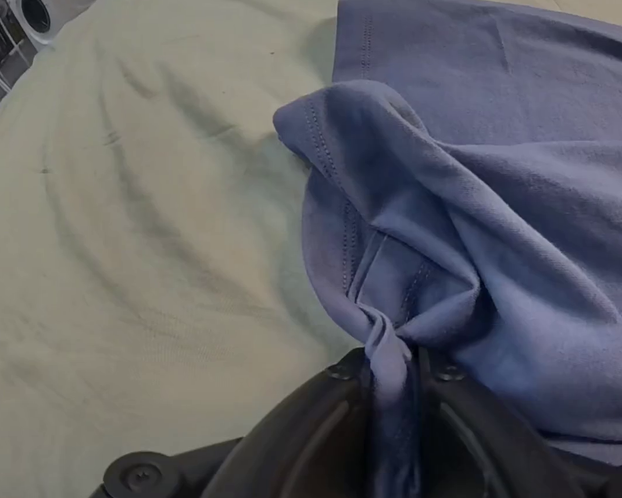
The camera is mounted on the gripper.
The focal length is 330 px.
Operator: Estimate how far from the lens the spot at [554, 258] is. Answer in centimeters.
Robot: 8.8
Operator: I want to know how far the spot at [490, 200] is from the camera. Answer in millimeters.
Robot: 97
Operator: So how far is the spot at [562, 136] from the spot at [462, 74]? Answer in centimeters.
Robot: 5.8
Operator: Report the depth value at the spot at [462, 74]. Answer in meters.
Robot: 0.131
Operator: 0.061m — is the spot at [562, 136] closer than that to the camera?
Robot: No
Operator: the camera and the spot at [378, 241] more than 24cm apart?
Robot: No
